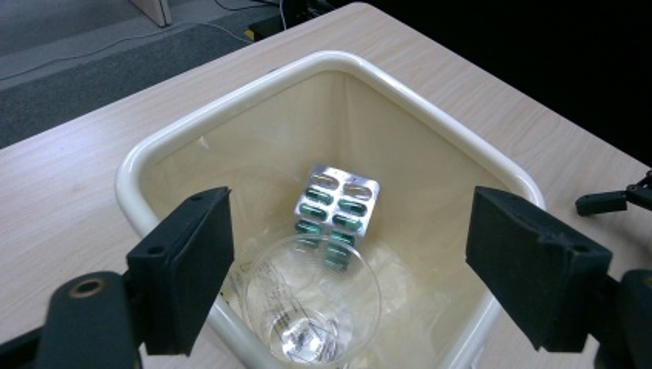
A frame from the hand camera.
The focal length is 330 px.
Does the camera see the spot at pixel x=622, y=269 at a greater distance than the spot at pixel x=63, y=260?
yes
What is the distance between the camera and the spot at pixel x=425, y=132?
19.8 cm from the camera.
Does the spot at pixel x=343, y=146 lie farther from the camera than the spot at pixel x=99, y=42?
no
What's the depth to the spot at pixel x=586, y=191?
I'd estimate 37.6 cm.
